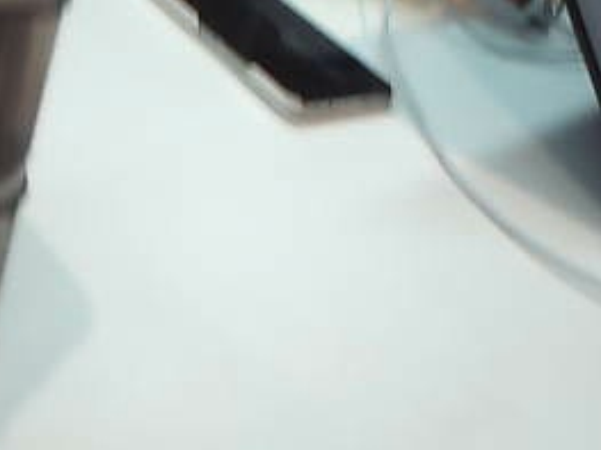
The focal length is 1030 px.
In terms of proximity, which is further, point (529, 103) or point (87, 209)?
point (529, 103)

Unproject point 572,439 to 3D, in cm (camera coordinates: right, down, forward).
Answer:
(9.9, 7.8, 39.3)

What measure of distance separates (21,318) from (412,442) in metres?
0.140

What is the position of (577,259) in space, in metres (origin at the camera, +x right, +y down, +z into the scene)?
(0.129, 0.016, 0.501)

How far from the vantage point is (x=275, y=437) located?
13.51 inches

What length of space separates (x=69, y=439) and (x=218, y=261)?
0.380 ft

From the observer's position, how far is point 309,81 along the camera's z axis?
54.7cm

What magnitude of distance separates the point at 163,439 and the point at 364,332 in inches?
4.18

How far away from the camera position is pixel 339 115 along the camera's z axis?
544mm

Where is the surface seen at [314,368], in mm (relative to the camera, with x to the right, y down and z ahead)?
(5, 52, 378)

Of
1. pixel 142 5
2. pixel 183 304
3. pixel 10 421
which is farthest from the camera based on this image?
pixel 142 5

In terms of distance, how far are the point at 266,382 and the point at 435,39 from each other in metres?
0.369

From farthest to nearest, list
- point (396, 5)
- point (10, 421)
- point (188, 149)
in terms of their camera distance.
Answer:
point (396, 5), point (188, 149), point (10, 421)

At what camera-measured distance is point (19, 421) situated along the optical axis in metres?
0.313

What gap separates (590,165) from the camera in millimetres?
591

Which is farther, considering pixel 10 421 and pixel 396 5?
pixel 396 5

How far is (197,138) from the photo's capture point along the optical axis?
482 mm

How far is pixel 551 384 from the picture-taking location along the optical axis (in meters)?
0.415

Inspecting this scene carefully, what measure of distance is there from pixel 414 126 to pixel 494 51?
0.152 meters

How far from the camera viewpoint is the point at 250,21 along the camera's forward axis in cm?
58.5

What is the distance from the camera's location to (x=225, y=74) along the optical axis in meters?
0.548

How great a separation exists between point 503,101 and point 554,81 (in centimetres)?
6.9
